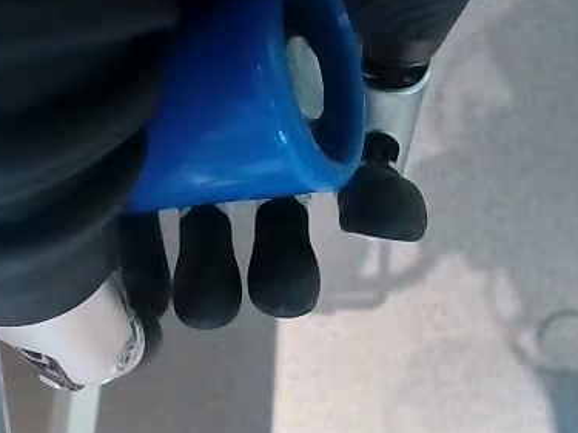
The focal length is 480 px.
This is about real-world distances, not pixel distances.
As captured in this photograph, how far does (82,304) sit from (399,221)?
81 mm

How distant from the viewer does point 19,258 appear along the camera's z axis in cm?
6.9

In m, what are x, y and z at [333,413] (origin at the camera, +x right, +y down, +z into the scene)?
(0.048, 0.212, 0.514)

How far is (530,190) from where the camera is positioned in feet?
1.634

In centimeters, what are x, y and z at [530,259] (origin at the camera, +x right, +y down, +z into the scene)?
(21.9, 4.2, 47.9)

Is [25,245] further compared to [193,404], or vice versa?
[193,404]

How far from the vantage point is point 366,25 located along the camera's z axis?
107 mm

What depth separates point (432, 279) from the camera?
1.681 ft

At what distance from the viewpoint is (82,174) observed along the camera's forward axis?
0.072 meters

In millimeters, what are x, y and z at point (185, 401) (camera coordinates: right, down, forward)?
(-133, 240, 601)

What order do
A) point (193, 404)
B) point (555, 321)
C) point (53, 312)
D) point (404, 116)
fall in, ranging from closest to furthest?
point (53, 312) < point (404, 116) < point (555, 321) < point (193, 404)

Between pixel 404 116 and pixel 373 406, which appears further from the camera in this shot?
pixel 373 406

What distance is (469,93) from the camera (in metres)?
0.555

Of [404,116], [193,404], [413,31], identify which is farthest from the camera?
[193,404]

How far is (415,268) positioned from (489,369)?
0.385ft

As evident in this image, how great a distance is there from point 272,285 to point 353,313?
0.424m

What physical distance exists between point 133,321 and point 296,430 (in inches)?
18.50

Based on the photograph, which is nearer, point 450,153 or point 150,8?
point 150,8

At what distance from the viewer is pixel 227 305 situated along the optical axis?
0.427ft

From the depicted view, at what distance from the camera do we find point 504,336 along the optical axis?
467 mm

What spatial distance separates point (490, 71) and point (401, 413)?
35.8cm

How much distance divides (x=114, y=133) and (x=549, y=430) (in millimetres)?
478

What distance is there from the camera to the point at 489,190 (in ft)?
1.692
